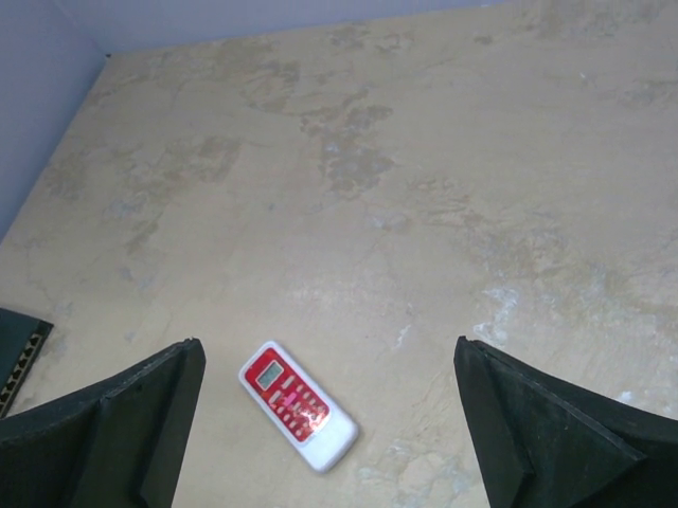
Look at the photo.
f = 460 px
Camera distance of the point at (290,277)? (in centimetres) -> 52 cm
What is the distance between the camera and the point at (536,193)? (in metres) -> 0.47 m
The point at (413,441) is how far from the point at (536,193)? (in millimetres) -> 273 mm
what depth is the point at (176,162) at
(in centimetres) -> 67 cm
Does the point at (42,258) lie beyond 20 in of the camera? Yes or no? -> yes
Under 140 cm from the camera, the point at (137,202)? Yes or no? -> yes
